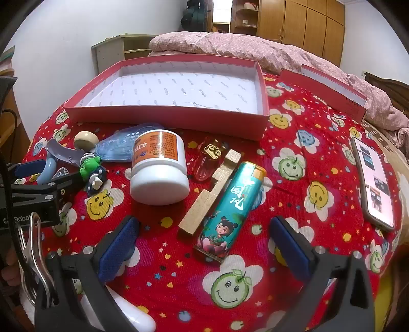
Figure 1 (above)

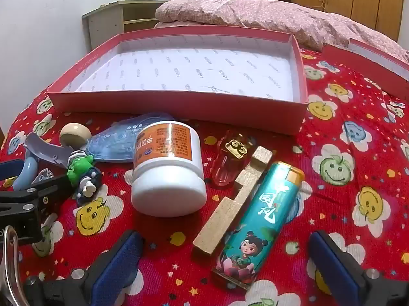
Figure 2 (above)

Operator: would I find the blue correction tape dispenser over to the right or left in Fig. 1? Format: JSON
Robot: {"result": "left"}
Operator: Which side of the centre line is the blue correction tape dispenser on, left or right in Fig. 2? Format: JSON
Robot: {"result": "left"}
